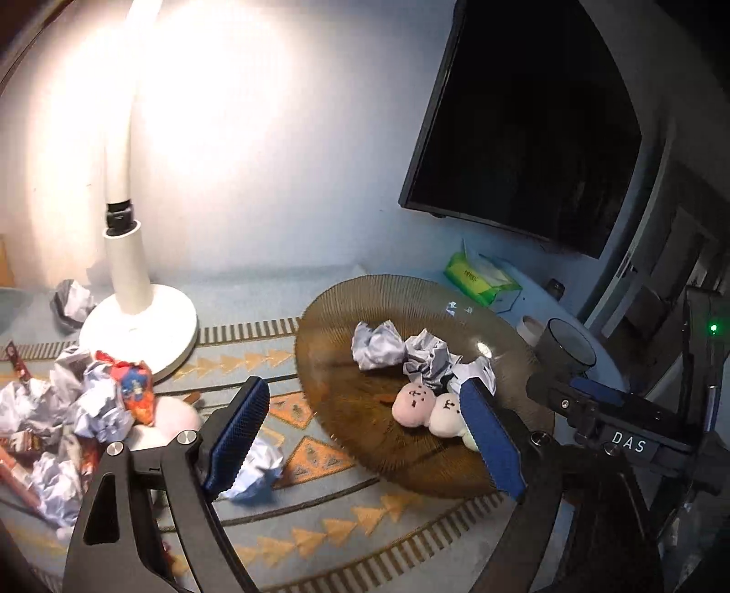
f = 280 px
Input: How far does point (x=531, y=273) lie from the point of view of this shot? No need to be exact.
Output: 79 centimeters.
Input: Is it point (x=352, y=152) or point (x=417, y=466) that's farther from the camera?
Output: Point (x=352, y=152).
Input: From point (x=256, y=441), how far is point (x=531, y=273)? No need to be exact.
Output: 90 centimeters.
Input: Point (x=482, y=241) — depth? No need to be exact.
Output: 58 centimeters.
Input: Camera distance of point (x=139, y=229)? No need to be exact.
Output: 22 centimeters.
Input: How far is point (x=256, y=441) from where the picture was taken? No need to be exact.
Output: 18 centimeters.
